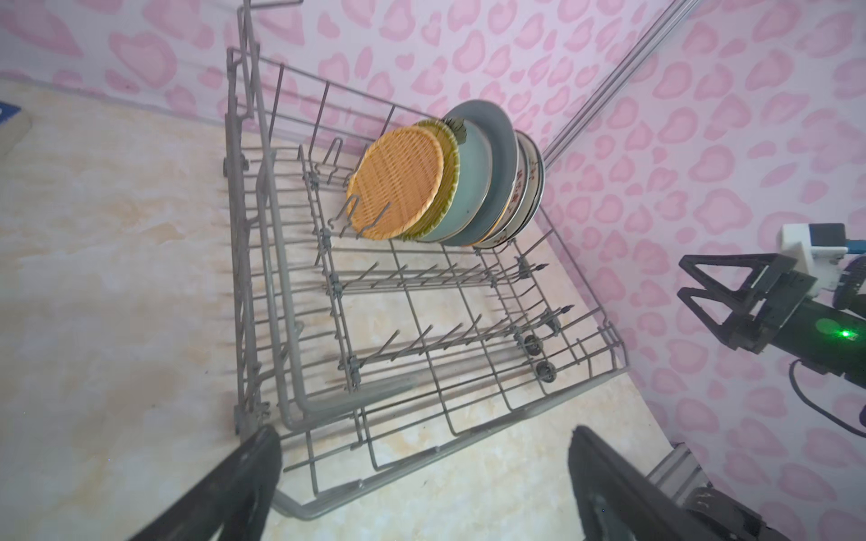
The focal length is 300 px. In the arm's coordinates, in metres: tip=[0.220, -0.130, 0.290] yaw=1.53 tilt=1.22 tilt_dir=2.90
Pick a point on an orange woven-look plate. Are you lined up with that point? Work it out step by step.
Orange woven-look plate: at (398, 187)
Going straight down, the gripper lands at: (275, 516)
Error right in the image ≈ 0.049 m
Error up in the image ≈ 0.348 m
Image right, in the arm's axes = (cos(yaw), sin(yaw)) = (cos(1.53), sin(1.53)) = (0.041, 0.999)
Image up, in the arm's axes = (-sin(yaw), cos(yaw)) = (-0.999, 0.041)
Move = error right · image right + error up · image up = 0.049 · (0.041, 0.999) + 0.348 · (-0.999, 0.041) = (-0.346, 0.063) m
Target = tip + move = (0.220, -0.130) + (-0.346, 0.063) = (-0.126, -0.067) m
Length of the move = √((-0.346)² + 0.063²) = 0.352 m
Lined up (within 0.02 m)? 0.352 ≥ 0.02, so no
